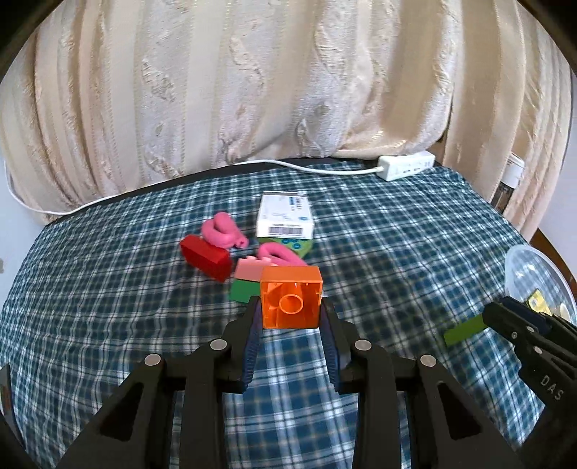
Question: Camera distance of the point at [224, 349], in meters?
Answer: Approximately 0.073 m.

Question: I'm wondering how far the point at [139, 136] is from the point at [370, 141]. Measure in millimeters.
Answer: Approximately 481 mm.

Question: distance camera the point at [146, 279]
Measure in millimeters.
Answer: Approximately 234 mm.

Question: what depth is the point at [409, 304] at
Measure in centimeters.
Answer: Approximately 20.0 cm.

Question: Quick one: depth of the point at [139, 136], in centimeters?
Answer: Approximately 33.1 cm.

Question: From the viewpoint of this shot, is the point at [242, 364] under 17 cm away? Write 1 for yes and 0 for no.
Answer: 1

